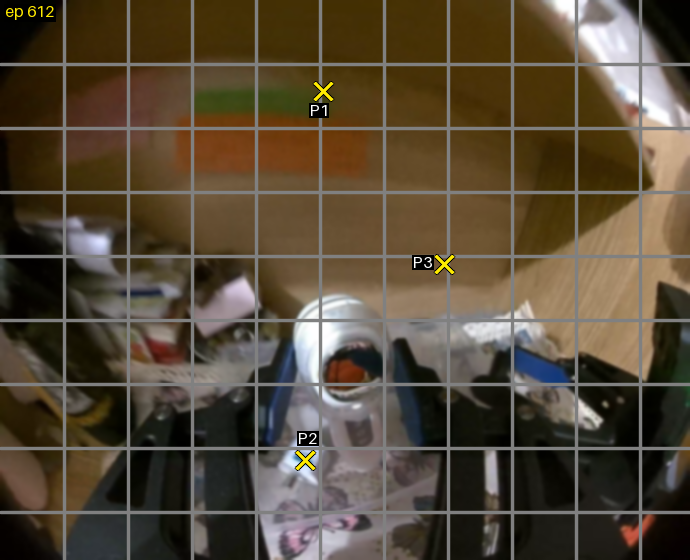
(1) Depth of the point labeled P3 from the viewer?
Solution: 39.5 centimetres
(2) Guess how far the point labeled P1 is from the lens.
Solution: 22.2 centimetres
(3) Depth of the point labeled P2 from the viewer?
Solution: 16.7 centimetres
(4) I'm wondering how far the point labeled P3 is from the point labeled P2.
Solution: 33.6 centimetres
